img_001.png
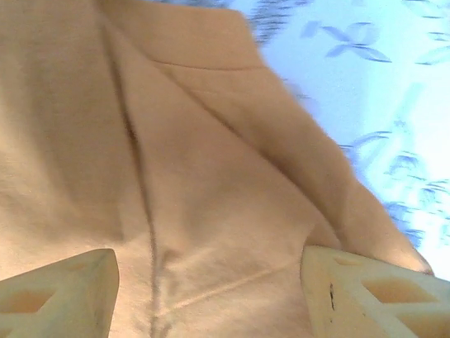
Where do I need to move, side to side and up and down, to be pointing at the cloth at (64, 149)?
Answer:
Move the gripper 5 cm to the left and 2 cm up.
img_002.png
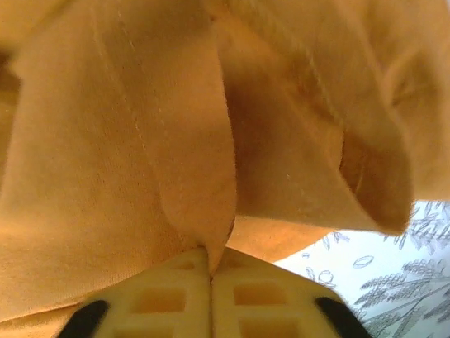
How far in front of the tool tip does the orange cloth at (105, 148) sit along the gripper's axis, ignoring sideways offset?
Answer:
Close to 2 cm.
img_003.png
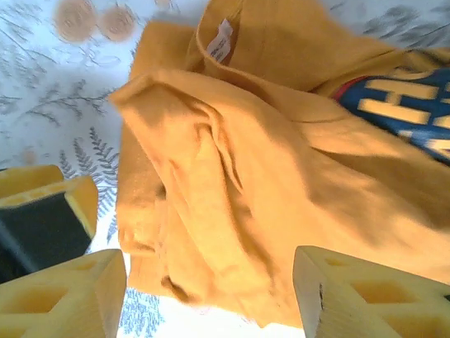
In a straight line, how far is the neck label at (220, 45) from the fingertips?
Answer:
Around 14 cm to the neck label at (220, 45).
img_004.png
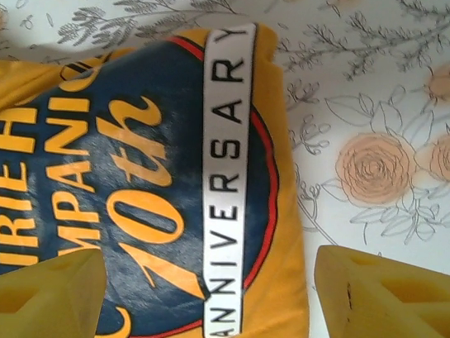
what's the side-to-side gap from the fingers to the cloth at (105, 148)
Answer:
Approximately 4 cm to the left.
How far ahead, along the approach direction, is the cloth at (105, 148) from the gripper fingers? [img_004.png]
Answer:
Close to 5 cm.
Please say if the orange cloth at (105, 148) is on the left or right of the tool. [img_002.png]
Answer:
For the orange cloth at (105, 148), it's left.
